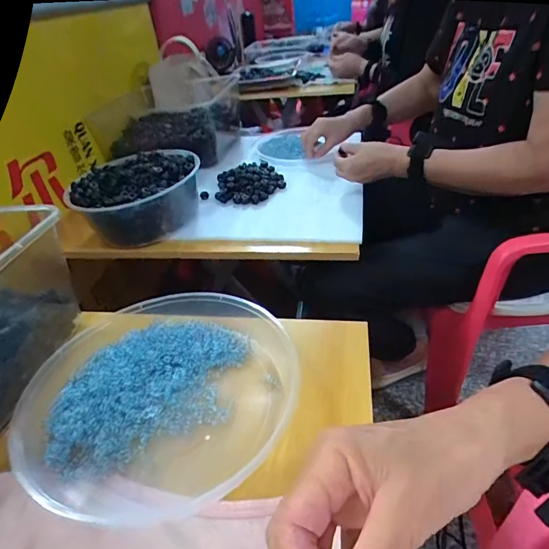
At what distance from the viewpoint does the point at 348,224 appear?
0.70m

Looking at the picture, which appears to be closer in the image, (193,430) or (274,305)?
(193,430)

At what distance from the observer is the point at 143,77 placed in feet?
3.50

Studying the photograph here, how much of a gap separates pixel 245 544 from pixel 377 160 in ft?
1.88

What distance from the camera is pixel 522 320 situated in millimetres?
706

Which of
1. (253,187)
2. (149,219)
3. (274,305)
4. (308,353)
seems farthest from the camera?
(274,305)

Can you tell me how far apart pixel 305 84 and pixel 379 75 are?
254 mm

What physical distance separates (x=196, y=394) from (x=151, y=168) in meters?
0.46

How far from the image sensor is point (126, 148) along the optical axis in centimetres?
93.4

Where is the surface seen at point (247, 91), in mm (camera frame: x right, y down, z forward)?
(-98, -658, 1419)

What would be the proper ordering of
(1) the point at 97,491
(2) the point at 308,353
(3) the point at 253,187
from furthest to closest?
(3) the point at 253,187
(2) the point at 308,353
(1) the point at 97,491

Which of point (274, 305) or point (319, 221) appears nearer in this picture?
point (319, 221)

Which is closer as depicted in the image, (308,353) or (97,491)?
(97,491)

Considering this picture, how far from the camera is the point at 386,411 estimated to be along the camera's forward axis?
0.94 metres

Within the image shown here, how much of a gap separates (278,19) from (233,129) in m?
1.80

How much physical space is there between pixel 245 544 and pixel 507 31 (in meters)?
0.67

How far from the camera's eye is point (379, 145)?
0.66m

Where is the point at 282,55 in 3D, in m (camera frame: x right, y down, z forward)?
(0.033, -0.864, 1.563)

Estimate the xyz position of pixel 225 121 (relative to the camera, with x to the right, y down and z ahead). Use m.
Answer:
(-0.126, -0.391, 1.012)

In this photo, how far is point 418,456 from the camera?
18.7cm

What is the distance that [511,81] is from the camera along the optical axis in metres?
0.55

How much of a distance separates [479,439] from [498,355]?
0.98 metres

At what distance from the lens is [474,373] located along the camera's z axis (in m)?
0.99
